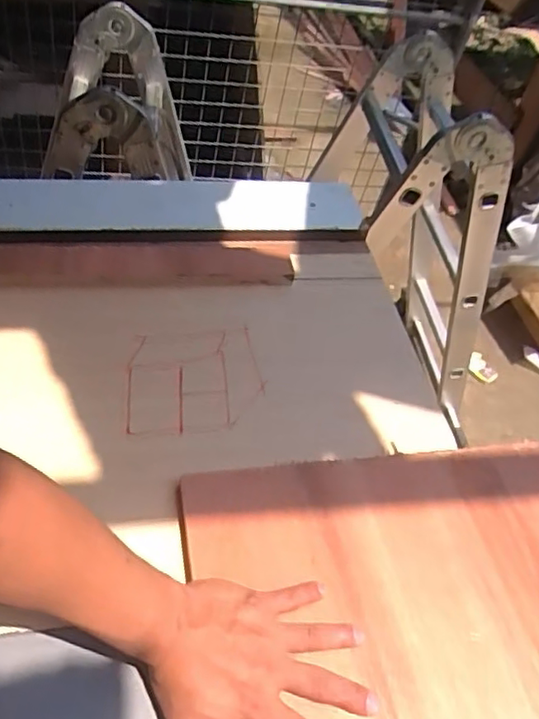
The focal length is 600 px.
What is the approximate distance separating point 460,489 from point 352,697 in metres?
0.23

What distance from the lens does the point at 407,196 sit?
1.15 meters

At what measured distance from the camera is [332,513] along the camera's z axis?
57.9cm

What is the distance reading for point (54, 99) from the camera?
189.9 centimetres

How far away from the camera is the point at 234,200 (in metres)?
0.87

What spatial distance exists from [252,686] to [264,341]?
0.38m

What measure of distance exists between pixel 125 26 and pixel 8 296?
76.4 centimetres

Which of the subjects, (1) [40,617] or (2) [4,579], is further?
(1) [40,617]

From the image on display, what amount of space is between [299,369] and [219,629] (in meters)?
0.32

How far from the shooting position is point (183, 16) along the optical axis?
154.2cm

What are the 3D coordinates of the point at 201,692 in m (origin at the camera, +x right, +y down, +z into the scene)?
(-0.050, 0.238, 0.442)

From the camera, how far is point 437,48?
1.31m

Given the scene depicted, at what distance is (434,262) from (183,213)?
60.12 inches

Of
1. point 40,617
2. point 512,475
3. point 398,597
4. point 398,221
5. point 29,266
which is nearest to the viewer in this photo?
point 40,617

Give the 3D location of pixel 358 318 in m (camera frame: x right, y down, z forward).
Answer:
(0.112, -0.055, 0.783)

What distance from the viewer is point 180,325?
2.377 feet

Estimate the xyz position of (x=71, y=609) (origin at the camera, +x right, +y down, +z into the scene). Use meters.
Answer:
(-0.129, 0.161, 0.386)

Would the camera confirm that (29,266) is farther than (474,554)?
Yes

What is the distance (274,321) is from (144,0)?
116.8cm

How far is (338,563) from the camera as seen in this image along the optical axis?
0.55 m

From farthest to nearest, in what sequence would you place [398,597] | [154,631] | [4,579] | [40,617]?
[398,597] → [40,617] → [154,631] → [4,579]

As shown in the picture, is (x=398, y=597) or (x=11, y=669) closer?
(x=11, y=669)

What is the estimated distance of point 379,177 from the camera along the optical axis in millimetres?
1963
